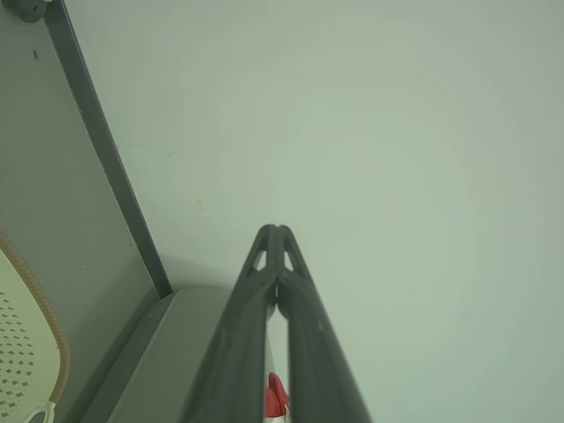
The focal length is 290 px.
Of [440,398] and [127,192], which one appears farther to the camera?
[440,398]

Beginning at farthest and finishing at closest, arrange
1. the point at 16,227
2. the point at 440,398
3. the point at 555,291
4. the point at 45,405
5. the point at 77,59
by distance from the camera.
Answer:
1. the point at 440,398
2. the point at 555,291
3. the point at 77,59
4. the point at 16,227
5. the point at 45,405

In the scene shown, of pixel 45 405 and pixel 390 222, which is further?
pixel 390 222

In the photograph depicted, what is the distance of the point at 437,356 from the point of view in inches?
33.16

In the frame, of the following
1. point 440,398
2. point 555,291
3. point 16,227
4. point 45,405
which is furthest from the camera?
point 440,398

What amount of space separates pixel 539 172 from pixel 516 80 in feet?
0.623

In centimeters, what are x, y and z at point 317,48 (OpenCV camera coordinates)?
(6.4, -28.4, 50.8)

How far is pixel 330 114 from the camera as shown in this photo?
55.9 centimetres

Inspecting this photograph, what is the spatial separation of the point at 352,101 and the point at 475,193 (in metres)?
0.317

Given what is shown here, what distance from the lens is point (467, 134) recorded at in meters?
0.538

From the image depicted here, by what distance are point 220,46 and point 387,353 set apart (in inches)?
36.73

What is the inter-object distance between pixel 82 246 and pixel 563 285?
3.650ft

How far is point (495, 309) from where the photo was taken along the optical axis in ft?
2.359

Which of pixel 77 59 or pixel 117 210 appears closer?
pixel 77 59

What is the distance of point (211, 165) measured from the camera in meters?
0.637

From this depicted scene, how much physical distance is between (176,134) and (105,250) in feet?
1.090

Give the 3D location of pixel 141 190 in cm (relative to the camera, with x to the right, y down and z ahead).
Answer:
(-33.7, -5.1, 68.5)

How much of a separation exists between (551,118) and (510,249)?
28.9cm

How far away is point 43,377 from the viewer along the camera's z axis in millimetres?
370

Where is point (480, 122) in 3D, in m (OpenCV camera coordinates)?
(0.363, -0.162, 0.525)

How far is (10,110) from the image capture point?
46.3cm

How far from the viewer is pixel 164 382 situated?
0.561 metres

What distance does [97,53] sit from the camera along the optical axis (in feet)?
1.796
